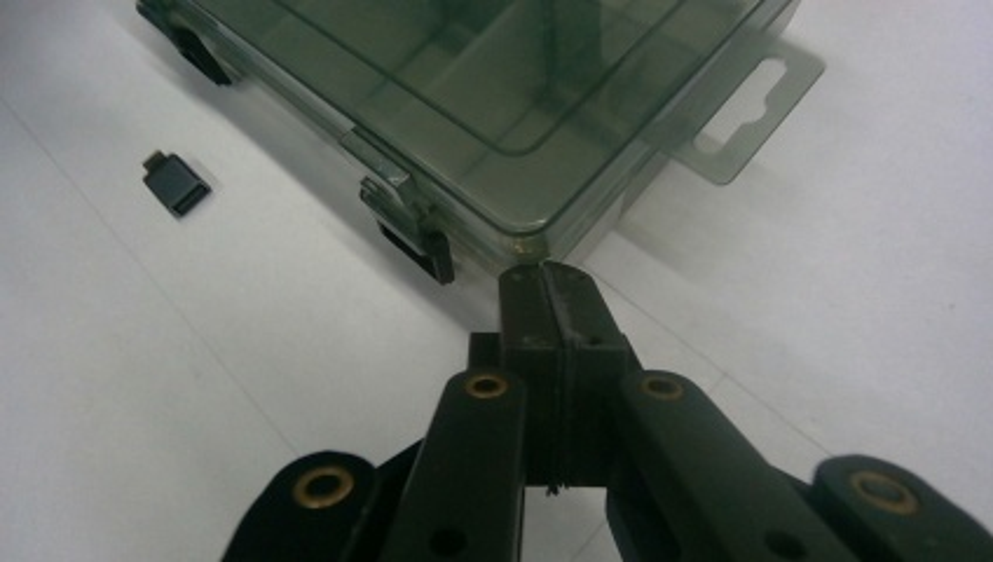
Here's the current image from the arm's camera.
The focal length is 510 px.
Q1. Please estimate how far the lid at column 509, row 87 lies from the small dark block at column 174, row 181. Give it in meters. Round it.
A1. Just about 0.12 meters.

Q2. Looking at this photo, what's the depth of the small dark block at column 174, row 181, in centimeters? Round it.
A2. I'd estimate 17 centimeters.

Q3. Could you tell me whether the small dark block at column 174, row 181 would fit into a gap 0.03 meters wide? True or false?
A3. true

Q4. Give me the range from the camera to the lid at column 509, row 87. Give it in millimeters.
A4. It's 147 millimeters away.

